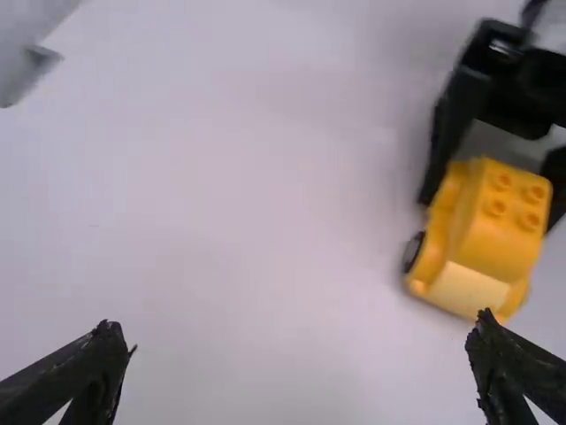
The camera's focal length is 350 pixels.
Prompt: Depth of point x=390, y=410 from the viewer (inches)? Digits only.
Response: 7.3

Prompt: Could you estimate how far point x=210, y=297 is from the camera (inches)? Digits only.
Response: 8.4

Prompt: Camera distance of point x=355, y=145 (inches)? Digits only.
Response: 10.2

Prompt: From this vantage point, how far off is point x=97, y=376 (inches)? Digits only.
Response: 3.2

Prompt: Is point x=348, y=262 in excess of 10 inches from the lens?
Response: no

Prompt: How far away from the viewer does point x=51, y=186 sit (inches)? Digits only.
Response: 9.8

